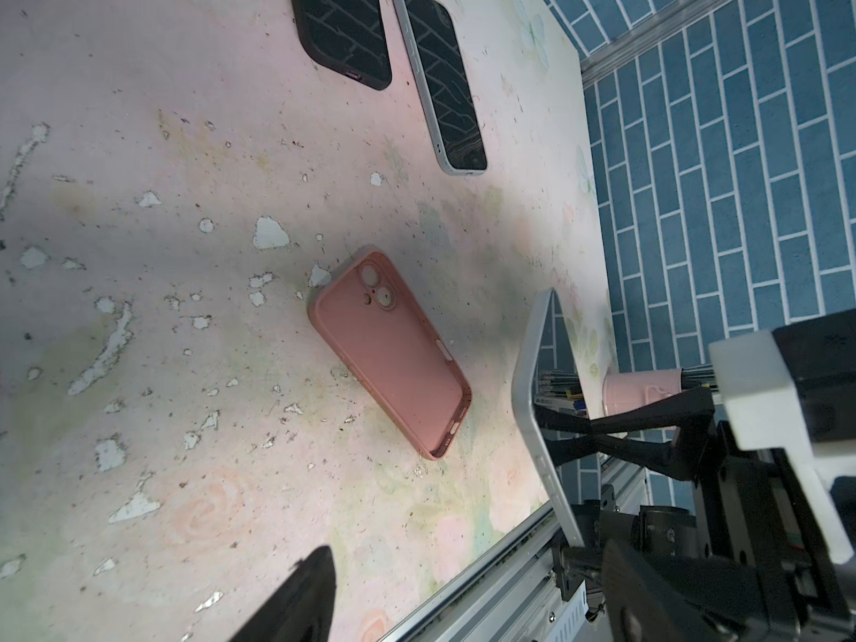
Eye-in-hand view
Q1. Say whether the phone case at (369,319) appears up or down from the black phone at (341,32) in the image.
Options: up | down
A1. down

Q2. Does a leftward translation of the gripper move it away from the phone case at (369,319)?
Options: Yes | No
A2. No

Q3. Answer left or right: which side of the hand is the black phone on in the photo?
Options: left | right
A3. left

